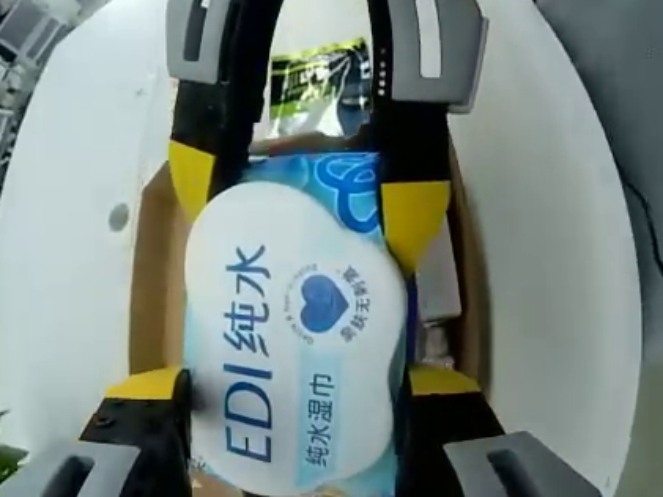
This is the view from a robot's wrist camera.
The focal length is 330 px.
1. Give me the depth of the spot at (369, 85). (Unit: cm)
Maybe 32.1 cm.
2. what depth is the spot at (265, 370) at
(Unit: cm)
Around 9.7 cm.
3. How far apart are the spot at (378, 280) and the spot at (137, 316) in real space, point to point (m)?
Around 0.294 m.
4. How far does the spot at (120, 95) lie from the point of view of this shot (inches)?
Depth: 17.4 in.
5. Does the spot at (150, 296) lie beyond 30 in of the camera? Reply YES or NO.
NO
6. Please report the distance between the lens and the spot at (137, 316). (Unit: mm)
It's 293 mm away.
